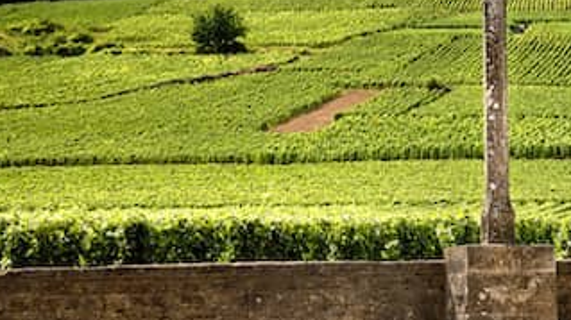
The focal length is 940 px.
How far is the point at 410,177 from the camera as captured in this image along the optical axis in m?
47.3

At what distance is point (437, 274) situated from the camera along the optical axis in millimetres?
11176

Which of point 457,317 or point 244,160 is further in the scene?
point 244,160

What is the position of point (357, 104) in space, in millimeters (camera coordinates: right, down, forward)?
(4930, -3809, 64284)

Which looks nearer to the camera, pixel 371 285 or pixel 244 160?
pixel 371 285

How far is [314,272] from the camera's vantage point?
11.2 meters

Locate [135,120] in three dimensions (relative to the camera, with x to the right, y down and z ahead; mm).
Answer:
(-9752, -2624, 62401)

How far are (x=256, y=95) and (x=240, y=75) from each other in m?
7.51

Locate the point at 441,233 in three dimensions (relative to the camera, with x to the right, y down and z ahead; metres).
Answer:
(4.22, 1.98, 25.43)

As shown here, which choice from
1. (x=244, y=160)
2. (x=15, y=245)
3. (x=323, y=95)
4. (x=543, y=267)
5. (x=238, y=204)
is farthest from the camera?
(x=323, y=95)

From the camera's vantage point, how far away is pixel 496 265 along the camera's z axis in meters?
10.7

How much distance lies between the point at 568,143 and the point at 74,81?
40.8 metres

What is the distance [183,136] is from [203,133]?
1265mm

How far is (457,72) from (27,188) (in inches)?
1457

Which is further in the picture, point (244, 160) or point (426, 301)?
point (244, 160)

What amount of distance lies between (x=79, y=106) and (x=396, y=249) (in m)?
46.0

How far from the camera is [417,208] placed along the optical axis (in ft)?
129

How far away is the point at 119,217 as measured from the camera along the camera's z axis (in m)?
24.0

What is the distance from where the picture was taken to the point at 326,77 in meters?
72.8

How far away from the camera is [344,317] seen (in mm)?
11144

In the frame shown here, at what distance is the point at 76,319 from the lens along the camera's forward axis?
1110 cm

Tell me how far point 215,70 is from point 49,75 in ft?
44.4

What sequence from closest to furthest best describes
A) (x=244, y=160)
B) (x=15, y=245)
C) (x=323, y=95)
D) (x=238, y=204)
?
(x=15, y=245) < (x=238, y=204) < (x=244, y=160) < (x=323, y=95)
